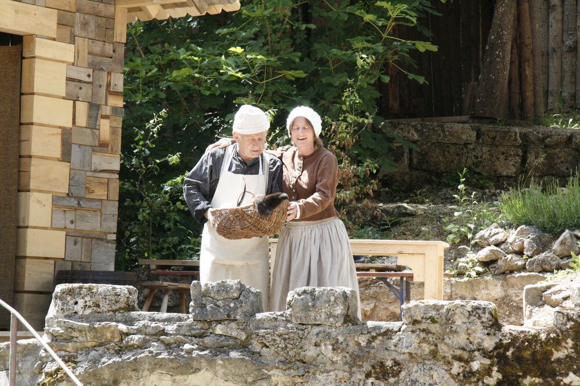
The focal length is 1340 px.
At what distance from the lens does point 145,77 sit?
14245mm

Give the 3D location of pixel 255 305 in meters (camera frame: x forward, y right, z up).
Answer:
(6.46, -0.17, -0.54)

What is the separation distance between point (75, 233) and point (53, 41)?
135 cm

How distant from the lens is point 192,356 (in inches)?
247

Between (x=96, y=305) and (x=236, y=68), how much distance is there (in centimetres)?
739

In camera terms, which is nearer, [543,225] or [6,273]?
[6,273]

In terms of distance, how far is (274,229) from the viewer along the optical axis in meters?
6.96

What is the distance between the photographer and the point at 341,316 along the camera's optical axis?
6069 millimetres

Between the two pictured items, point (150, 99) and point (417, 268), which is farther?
point (150, 99)

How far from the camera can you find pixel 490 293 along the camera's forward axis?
38.4 ft

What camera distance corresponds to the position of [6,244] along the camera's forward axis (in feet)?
29.4

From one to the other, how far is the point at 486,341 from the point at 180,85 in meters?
8.32

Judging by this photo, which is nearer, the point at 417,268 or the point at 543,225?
the point at 417,268

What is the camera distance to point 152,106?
45.6ft

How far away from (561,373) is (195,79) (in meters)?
8.65

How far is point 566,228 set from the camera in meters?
11.8

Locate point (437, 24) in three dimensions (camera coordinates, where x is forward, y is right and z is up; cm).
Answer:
(1866, 205, 235)

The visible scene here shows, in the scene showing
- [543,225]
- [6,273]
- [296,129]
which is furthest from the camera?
[543,225]

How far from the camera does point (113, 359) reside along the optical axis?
6358 mm

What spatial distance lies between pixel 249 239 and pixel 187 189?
454 millimetres

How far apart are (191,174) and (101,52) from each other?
2597mm

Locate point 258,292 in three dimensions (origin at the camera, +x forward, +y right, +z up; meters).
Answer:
(6.54, -0.15, -0.49)

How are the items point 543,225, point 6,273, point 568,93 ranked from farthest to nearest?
point 568,93 > point 543,225 > point 6,273
